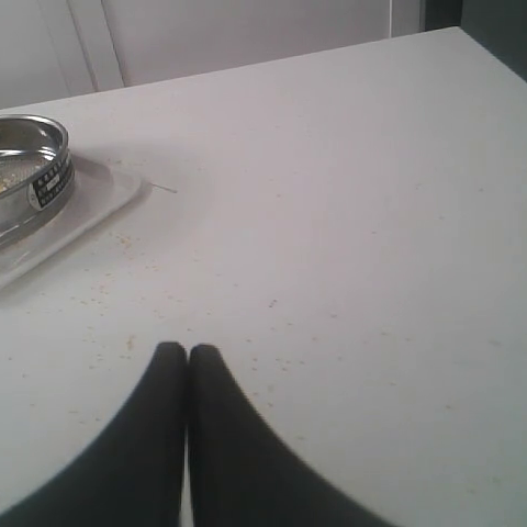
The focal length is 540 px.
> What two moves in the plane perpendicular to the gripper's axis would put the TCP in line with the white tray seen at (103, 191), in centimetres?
left: 7 and down: 6
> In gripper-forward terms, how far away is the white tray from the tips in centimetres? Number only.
39
